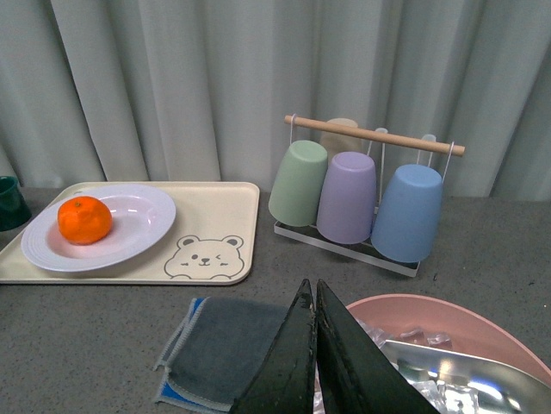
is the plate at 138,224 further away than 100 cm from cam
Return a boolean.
false

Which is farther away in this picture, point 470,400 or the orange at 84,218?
the orange at 84,218

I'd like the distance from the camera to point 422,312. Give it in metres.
0.321 m

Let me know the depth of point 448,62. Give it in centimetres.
52.9 cm

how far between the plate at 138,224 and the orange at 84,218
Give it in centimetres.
8.9 cm

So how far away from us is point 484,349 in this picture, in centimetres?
29.7 cm

